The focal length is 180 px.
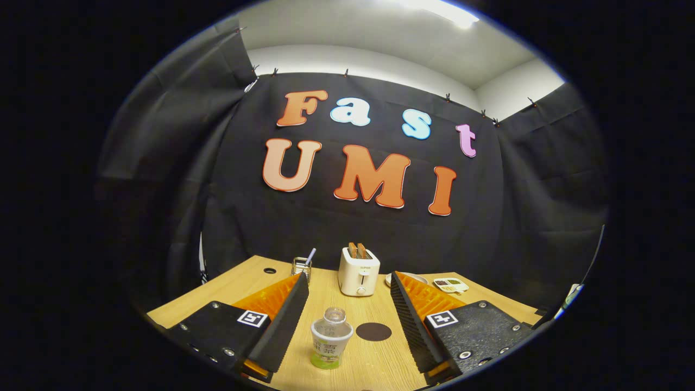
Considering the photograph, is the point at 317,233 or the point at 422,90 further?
the point at 422,90

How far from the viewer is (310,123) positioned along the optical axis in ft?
2.65

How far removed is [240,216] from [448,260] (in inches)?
43.07

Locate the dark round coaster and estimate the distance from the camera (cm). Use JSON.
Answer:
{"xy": [373, 332], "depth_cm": 30.8}

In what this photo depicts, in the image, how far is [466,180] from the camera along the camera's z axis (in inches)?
33.62

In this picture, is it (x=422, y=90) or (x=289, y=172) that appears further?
(x=422, y=90)

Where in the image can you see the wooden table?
(374,364)

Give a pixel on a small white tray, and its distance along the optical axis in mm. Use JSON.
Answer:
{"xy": [450, 284], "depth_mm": 588}

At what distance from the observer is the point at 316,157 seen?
0.78 metres

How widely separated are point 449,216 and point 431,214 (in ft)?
0.39

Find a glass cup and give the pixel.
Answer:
(301,267)

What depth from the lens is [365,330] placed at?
1.017 feet

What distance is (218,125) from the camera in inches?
26.57

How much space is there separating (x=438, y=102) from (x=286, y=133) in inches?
39.36

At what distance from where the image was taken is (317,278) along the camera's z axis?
23.51 inches

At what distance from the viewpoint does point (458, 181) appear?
33.28 inches

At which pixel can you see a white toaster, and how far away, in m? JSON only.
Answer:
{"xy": [358, 271], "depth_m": 0.501}

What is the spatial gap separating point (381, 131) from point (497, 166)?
86.3 cm

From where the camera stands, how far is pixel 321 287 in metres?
0.53

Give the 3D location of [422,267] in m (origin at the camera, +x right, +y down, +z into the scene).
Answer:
(0.357, 0.379, 0.790)

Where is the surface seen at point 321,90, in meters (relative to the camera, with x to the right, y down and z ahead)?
(-0.182, -0.758, 0.845)

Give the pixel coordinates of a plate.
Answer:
(421, 279)
